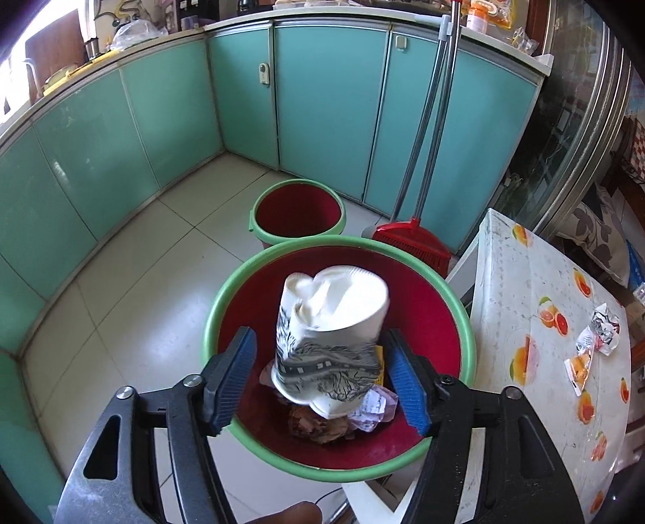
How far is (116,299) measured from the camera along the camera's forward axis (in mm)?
705

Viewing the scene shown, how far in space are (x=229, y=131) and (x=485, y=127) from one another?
113.4 centimetres

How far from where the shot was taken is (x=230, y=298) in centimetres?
21.7

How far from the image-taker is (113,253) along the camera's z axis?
822 millimetres

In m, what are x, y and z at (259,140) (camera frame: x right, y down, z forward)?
(-0.265, -0.571, 1.015)

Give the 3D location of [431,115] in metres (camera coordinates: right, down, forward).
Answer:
(0.322, -0.420, 0.550)

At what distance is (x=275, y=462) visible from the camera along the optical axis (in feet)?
0.457

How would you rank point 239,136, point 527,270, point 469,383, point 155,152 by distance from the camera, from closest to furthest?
point 469,383 < point 527,270 < point 155,152 < point 239,136

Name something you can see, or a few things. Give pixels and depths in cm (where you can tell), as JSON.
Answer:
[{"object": "fruit-print table", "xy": [537, 323]}, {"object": "smaller red bin", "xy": [297, 211], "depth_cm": 74.8}, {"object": "crushed paper cup", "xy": [328, 343], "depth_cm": 9.0}, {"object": "red broom", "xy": [410, 237], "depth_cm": 68.6}, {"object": "teal cabinets", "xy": [330, 100], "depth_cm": 69.9}]

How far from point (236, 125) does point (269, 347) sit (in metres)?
1.109

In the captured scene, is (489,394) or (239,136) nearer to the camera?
(489,394)

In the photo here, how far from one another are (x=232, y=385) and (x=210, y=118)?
4.411 feet

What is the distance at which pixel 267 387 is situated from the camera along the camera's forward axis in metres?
0.311

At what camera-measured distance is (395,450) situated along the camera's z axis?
17.3 cm

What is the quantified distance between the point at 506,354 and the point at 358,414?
193 millimetres

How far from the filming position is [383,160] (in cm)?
76.0

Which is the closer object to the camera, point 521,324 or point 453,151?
point 521,324

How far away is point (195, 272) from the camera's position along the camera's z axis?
0.795m
